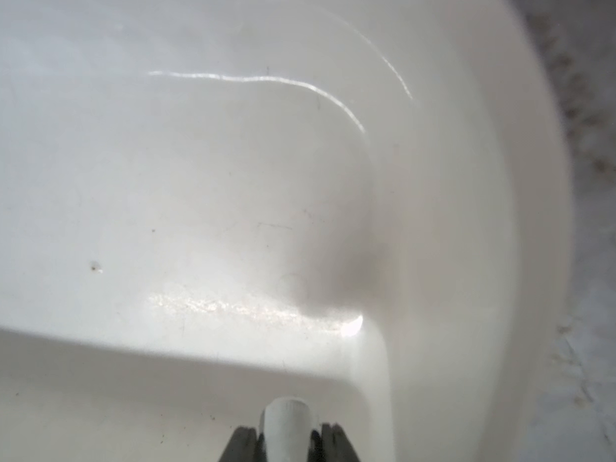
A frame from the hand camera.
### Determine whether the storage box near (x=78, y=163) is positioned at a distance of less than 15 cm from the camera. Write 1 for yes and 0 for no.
1

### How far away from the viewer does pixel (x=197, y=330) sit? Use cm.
Approx. 12.9 cm

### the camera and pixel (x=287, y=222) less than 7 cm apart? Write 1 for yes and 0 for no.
0

